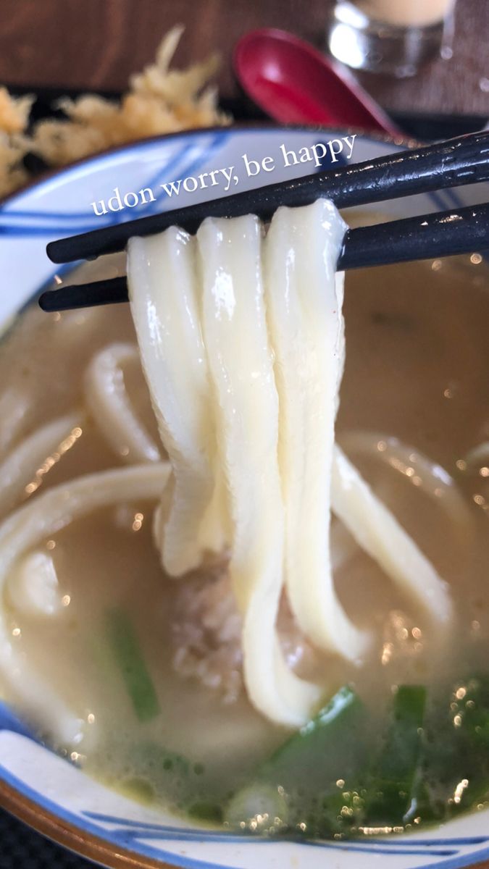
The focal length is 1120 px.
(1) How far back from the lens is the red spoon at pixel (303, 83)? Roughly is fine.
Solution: 47 cm.
